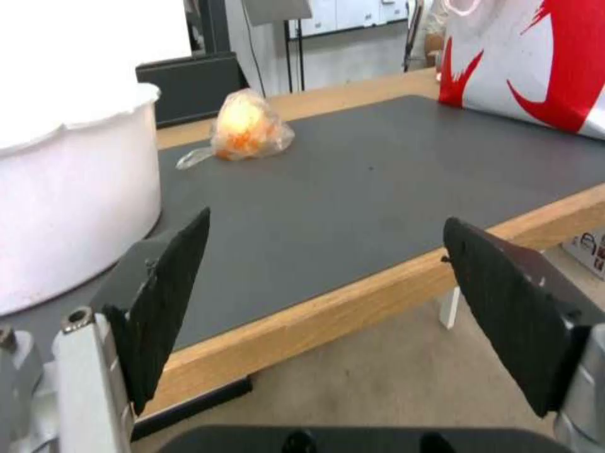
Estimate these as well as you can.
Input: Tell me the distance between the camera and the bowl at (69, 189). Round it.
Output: 0.21 m
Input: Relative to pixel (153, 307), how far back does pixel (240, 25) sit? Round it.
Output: 2.62 m
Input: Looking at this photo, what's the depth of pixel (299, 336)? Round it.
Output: 0.22 m
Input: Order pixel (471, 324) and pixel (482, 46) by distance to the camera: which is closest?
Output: Pixel (482, 46)
